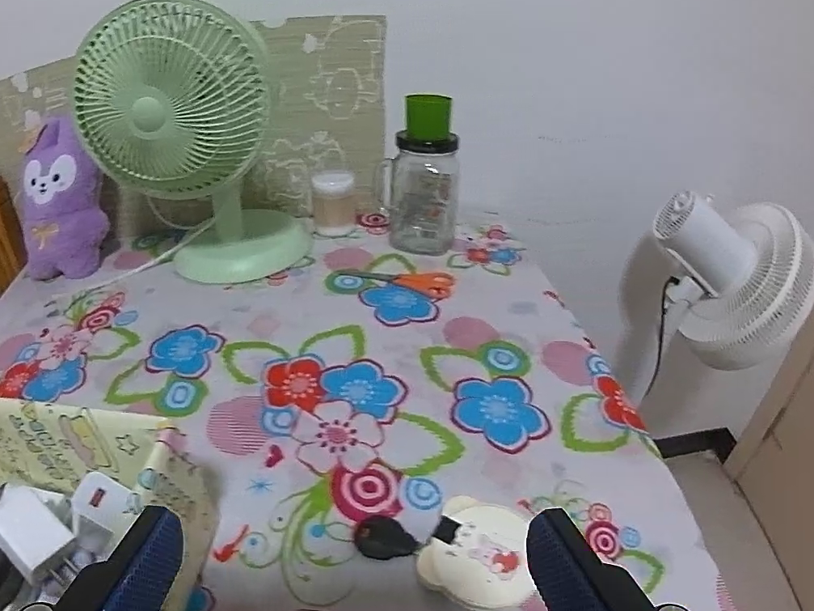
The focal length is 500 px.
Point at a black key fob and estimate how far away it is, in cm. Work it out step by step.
Position in the image: (383, 538)
Endpoints: (361, 521), (399, 556)
Size in pixels = √((399 - 361)² + (556 - 521)²) = 52 px
True size ≈ 3.3 cm
Depth = focal length × true size / size in pixels = 500 × 3.3 / 52 = 31.7 cm
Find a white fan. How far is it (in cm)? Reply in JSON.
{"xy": [729, 272], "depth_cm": 56.1}
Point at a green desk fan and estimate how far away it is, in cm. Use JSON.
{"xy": [179, 125], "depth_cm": 38.5}
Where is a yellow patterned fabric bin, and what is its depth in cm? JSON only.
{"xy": [33, 434], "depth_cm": 26.9}
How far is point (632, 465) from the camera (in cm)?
33.5
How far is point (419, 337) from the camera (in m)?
0.456
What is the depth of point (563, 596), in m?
0.088
